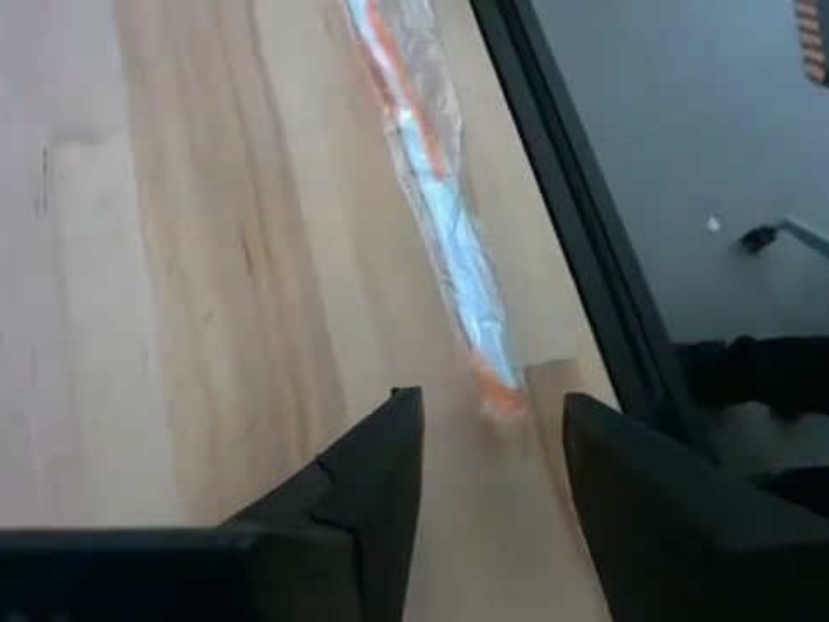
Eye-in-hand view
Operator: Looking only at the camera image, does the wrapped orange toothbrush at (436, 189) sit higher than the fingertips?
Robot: Yes.
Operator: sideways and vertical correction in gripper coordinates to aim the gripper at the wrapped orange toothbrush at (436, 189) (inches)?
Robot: You'd move 0.5 inches to the left and 1.5 inches up.
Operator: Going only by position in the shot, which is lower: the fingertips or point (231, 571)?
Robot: Point (231, 571) is lower in the shot.
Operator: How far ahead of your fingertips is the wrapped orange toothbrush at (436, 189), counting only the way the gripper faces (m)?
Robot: Approx. 0.051 metres.
